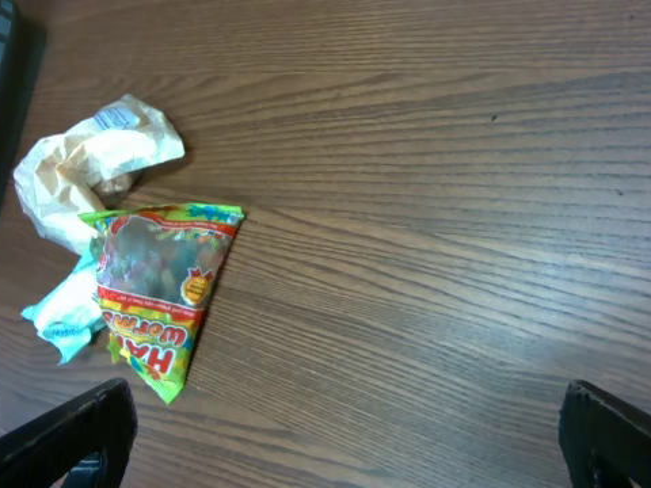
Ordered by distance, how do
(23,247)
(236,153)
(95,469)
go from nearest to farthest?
(95,469)
(236,153)
(23,247)

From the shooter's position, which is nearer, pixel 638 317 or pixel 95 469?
pixel 95 469

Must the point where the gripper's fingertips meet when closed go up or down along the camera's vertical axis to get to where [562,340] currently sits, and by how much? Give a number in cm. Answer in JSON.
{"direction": "down", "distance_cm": 2.3}

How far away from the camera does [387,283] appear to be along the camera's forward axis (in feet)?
1.02

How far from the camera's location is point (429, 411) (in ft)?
0.93

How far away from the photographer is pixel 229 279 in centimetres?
37.9

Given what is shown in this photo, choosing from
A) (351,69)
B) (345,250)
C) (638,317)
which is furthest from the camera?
(351,69)

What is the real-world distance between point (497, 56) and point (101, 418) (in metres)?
0.32

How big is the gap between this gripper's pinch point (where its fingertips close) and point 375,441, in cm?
22.6

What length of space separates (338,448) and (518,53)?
301mm

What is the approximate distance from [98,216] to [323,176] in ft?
0.62

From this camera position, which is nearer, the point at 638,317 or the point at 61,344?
the point at 638,317

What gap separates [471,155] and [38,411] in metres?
0.49

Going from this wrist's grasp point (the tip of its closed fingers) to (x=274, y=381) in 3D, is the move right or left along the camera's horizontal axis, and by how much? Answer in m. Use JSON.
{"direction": "left", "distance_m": 0.043}

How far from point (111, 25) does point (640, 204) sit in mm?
576

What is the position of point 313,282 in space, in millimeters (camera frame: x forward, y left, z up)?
(340, 8, -30)

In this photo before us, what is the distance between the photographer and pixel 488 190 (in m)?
0.29

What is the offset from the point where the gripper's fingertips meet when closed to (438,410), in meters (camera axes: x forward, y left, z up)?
(0.185, -0.069, -0.073)

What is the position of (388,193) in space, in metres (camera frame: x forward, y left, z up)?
(0.323, -0.047, 0.037)

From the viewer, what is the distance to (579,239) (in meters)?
0.26

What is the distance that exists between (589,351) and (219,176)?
12.61 inches

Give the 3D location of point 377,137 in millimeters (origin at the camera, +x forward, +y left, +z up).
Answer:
(335, -40, 81)

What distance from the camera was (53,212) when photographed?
0.43 metres

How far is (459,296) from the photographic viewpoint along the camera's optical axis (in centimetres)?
28.6

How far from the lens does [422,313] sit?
0.970 ft

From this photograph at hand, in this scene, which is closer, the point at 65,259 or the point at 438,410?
the point at 438,410

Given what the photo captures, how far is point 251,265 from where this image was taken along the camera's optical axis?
370mm
